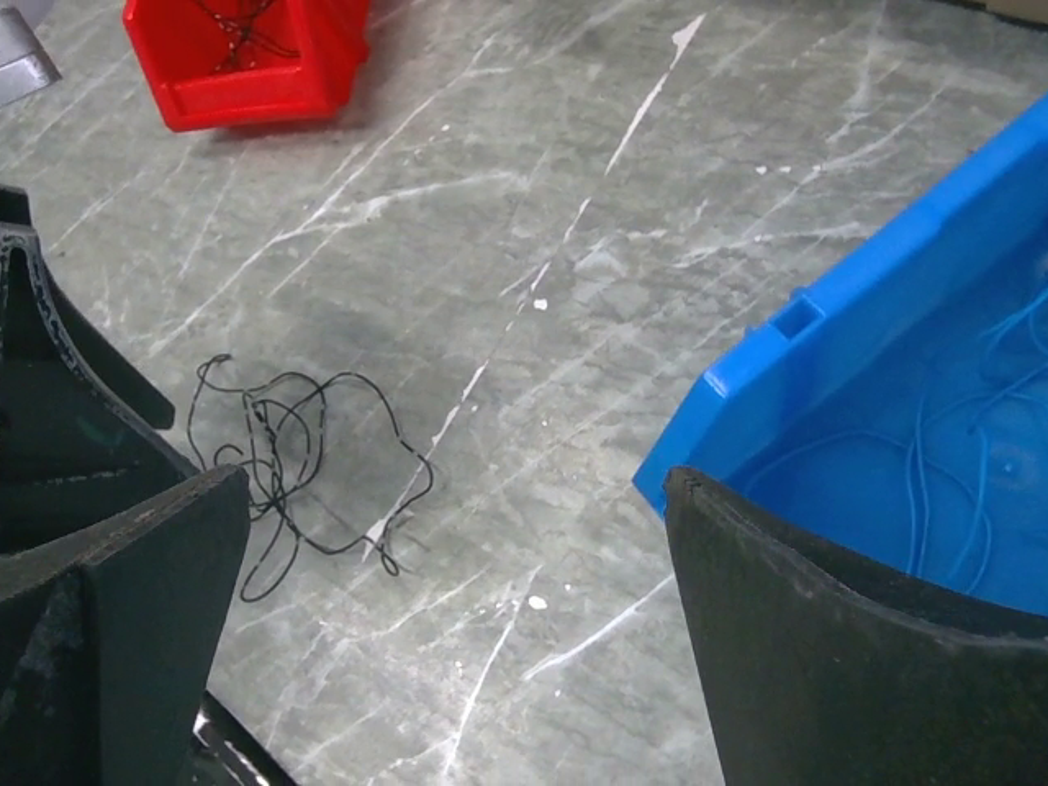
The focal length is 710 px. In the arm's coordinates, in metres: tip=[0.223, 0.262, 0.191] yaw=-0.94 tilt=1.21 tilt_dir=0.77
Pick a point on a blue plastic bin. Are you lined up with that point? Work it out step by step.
Blue plastic bin: pixel (927, 413)
Where the gripper would land if lowered vertically: (613, 554)
Gap right in the image ~ 0.129 m
Gap up in the image ~ 0.051 m
Image right, in the arm's axes = (cos(yaw), sin(yaw)) = (cos(-0.94), sin(-0.94)) = (0.590, -0.808)
Image up, in the arm's axes = (-sin(yaw), cos(yaw)) = (0.808, 0.590)
Move = gap right * image right + gap up * image up = 0.129 * (0.590, -0.808) + 0.051 * (0.808, 0.590) = (0.117, -0.074) m
New position = tip + move = (0.223, 0.262) + (0.117, -0.074) = (0.340, 0.188) m
Length of the move = sqrt(0.117**2 + (-0.074)**2) = 0.138 m
Lined up (within 0.02 m)? 0.138 >= 0.02, so no
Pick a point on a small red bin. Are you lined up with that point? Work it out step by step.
Small red bin: pixel (305, 53)
Where the gripper would land if lowered vertically: (613, 554)
Gap right in the image ~ -0.139 m
Gap up in the image ~ 0.262 m
Image right, in the arm's axes = (cos(yaw), sin(yaw)) = (cos(-0.94), sin(-0.94)) = (0.590, -0.808)
Image up, in the arm's axes = (-sin(yaw), cos(yaw)) = (0.808, 0.590)
Move = gap right * image right + gap up * image up = -0.139 * (0.590, -0.808) + 0.262 * (0.808, 0.590) = (0.130, 0.267) m
New position = tip + move = (0.223, 0.262) + (0.130, 0.267) = (0.353, 0.529) m
Length of the move = sqrt(0.130**2 + 0.267**2) = 0.297 m
Lined up (within 0.02 m)? 0.297 >= 0.02, so no
